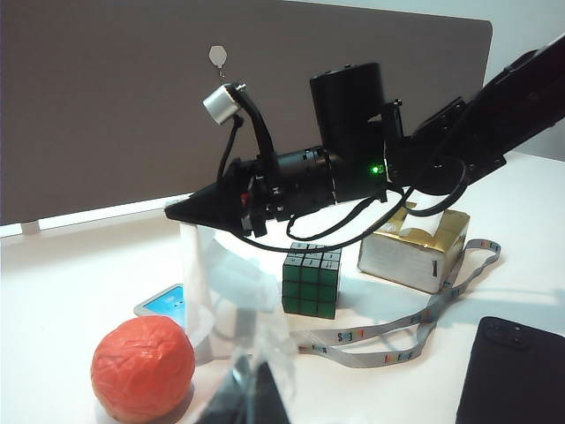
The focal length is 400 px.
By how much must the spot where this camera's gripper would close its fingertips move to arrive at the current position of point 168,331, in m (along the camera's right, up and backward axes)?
(-0.079, -0.048, -0.196)

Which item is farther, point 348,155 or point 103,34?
point 103,34

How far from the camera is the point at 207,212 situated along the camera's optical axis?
1.168ft

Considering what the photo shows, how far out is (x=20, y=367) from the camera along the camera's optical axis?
0.347 metres

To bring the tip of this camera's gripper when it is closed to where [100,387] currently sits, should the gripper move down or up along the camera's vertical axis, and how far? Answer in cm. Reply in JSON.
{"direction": "down", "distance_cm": 7.8}

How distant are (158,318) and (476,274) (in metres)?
0.386

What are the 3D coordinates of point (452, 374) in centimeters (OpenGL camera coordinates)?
(14.0, -14.0, -34.7)

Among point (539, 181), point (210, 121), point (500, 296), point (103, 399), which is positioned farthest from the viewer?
point (539, 181)

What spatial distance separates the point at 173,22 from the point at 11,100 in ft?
0.812

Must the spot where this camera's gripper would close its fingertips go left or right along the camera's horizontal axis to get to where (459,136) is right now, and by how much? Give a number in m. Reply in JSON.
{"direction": "right", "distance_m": 0.137}

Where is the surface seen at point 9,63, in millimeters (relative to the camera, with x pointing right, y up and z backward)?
(-358, 191, -511)

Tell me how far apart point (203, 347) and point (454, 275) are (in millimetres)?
312

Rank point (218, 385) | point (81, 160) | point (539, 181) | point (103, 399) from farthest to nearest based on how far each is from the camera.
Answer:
point (539, 181) > point (81, 160) > point (218, 385) > point (103, 399)

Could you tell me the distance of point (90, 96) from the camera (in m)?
0.577

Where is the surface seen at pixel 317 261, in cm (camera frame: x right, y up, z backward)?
(2.8, -5.0, -41.3)

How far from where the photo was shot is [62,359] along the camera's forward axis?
357 mm

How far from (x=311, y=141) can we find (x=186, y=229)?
1.679ft

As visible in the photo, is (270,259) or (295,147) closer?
(270,259)

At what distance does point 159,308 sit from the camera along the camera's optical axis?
1.386ft

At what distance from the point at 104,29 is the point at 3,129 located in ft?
0.626

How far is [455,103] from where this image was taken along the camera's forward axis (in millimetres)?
311

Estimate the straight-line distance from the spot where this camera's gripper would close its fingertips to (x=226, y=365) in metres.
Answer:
0.279

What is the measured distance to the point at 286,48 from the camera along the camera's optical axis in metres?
0.727

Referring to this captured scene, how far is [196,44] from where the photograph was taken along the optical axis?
2.085 feet

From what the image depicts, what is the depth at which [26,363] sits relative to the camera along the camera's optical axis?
351 millimetres

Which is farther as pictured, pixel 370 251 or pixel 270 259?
pixel 270 259

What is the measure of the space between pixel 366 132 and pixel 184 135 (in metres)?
0.428
